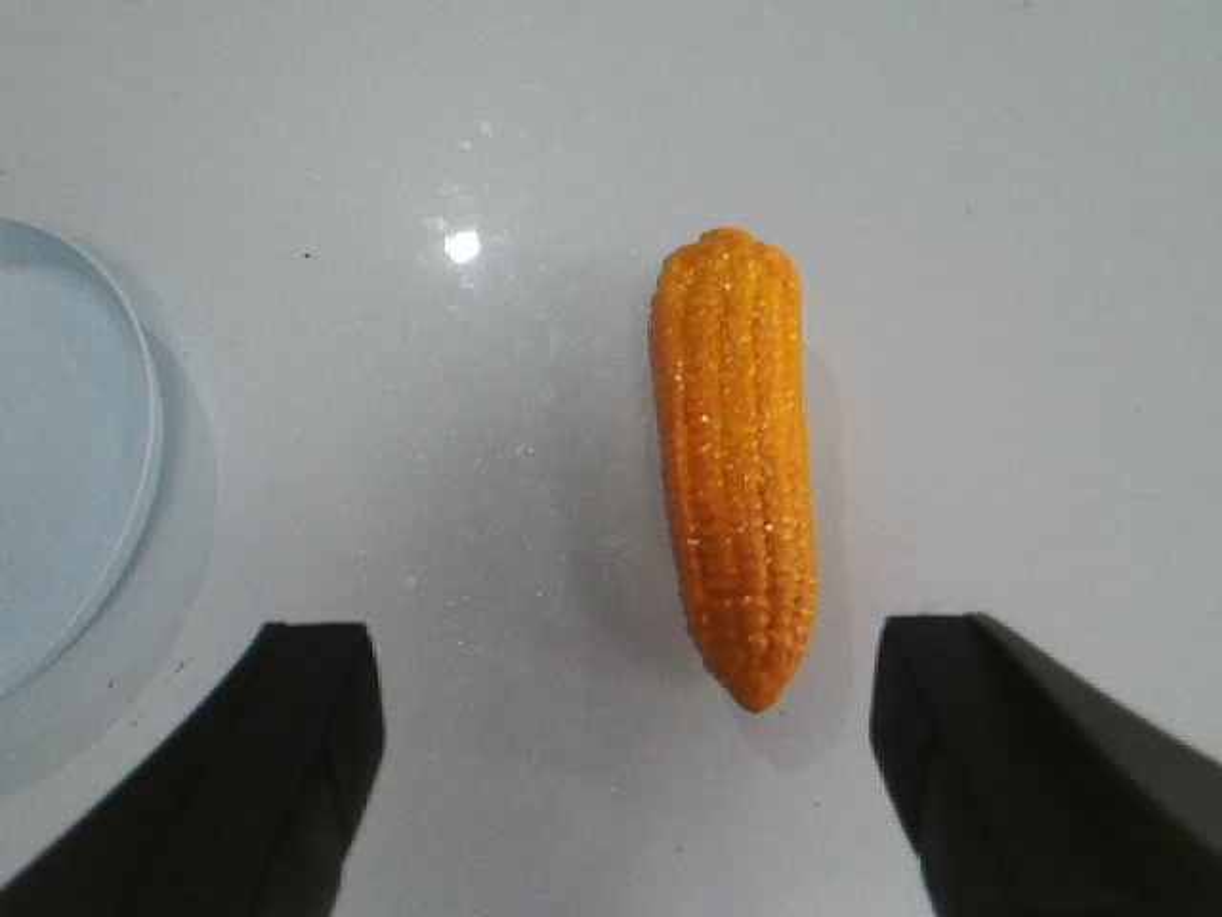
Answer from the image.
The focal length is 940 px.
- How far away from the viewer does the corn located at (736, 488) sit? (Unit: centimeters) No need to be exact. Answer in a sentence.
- The z-distance from the camera to the corn located at (736, 488) is 26 cm.
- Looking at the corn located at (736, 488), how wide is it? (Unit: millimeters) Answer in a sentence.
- The breadth of the corn located at (736, 488) is about 41 mm.
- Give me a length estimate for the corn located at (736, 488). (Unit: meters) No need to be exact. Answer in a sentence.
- The physical length of the corn located at (736, 488) comes to roughly 0.14 m.
